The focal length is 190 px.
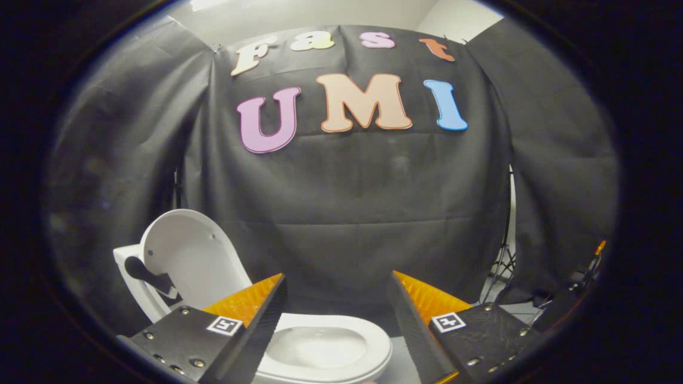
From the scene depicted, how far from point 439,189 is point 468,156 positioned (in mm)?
225

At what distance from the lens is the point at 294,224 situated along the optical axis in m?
0.74

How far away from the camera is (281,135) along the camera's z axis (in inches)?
30.31

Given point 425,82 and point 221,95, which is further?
point 221,95

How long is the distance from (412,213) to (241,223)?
0.71 metres

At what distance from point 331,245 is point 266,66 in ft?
3.59

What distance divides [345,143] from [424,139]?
321 mm

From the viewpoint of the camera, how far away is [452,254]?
0.69 meters

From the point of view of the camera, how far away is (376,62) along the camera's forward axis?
0.74 meters

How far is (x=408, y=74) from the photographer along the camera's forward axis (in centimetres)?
73.0

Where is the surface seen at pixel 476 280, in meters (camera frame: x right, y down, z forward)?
(0.714, 0.520, 0.738)

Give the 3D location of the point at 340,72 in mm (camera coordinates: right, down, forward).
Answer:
(-5, -641, 750)

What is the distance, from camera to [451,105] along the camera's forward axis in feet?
2.33

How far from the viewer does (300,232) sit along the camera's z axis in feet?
2.43

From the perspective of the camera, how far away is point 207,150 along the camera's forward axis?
0.77 metres

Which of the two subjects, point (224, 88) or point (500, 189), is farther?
point (224, 88)

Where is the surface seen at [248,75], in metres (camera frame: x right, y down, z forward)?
(-0.501, -0.746, 0.799)

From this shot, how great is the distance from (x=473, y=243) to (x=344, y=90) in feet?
3.13

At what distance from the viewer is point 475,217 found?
68.9 centimetres

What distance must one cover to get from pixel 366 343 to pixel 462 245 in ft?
1.95

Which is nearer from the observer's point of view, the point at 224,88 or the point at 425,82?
the point at 425,82
